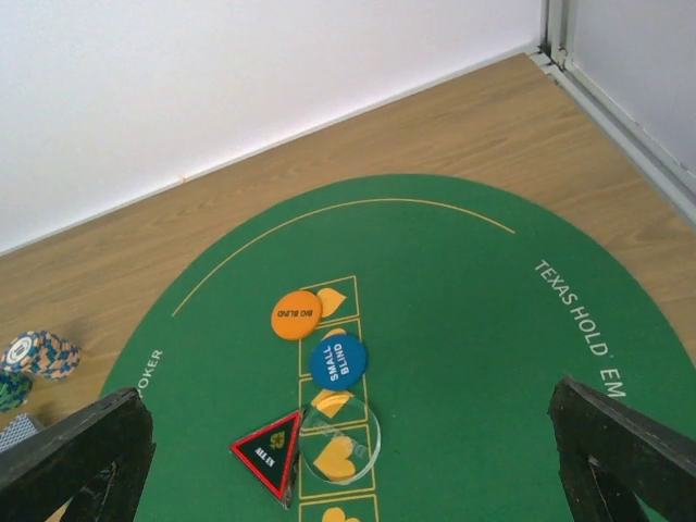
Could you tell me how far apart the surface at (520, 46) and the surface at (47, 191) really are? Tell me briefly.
Close to 666 mm.
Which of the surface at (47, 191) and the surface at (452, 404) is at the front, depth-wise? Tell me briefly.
The surface at (452, 404), it seems.
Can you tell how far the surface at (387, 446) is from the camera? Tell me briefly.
299 mm from the camera.
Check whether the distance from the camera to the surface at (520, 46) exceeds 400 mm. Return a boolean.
True
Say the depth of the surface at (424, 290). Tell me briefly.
Maybe 362 mm.
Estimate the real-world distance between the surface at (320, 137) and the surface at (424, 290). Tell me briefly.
~274 mm
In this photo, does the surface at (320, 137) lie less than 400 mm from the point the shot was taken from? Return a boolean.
False
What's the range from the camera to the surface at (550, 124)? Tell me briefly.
The surface at (550, 124) sits about 430 mm away.
